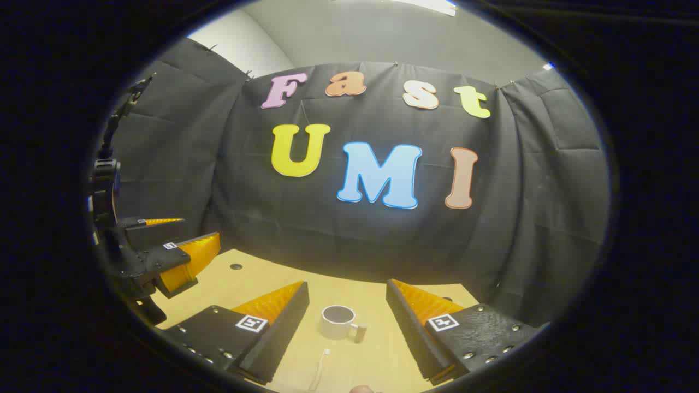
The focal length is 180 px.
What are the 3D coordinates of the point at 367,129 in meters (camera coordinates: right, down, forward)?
(0.085, -0.402, 0.801)

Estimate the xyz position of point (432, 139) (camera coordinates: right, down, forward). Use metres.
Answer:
(0.397, -0.338, 0.734)

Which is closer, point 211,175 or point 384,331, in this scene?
point 384,331

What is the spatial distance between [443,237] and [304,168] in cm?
77.0

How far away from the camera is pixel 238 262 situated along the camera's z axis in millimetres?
609

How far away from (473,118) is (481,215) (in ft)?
1.978

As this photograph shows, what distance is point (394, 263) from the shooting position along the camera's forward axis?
749 mm

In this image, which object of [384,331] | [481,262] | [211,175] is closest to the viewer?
[384,331]

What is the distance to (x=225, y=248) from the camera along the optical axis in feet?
2.973

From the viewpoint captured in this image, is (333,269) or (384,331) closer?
(384,331)

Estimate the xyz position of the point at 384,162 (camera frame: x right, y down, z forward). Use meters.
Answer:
(0.154, -0.199, 0.776)

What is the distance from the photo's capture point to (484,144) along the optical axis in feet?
2.210

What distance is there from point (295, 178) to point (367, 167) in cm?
36.4

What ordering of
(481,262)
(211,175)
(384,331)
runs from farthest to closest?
(211,175) > (481,262) > (384,331)

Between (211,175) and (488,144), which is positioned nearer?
(488,144)

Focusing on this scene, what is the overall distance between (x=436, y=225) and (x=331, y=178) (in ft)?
1.775

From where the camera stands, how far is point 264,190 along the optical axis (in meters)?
0.872

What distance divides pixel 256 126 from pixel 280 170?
418 millimetres

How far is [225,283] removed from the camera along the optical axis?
1.441ft

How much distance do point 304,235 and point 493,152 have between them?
43.85 inches

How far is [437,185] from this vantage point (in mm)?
718

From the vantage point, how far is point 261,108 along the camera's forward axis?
90.9cm

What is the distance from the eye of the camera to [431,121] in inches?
29.05
